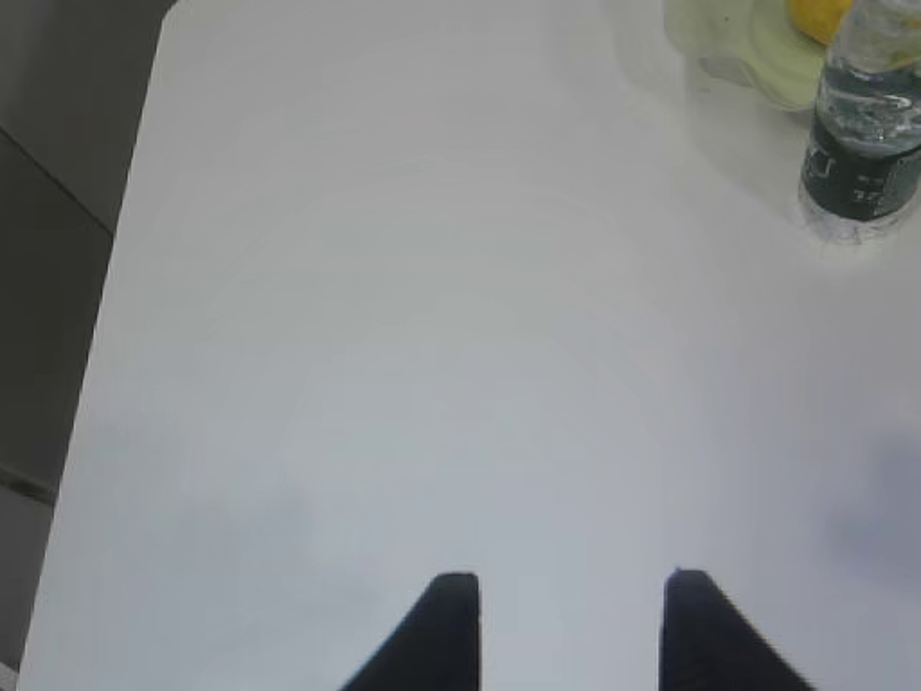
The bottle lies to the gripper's right.
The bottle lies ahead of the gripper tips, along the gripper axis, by 12.3 inches.
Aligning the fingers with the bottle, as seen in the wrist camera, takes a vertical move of 2.9 inches up.
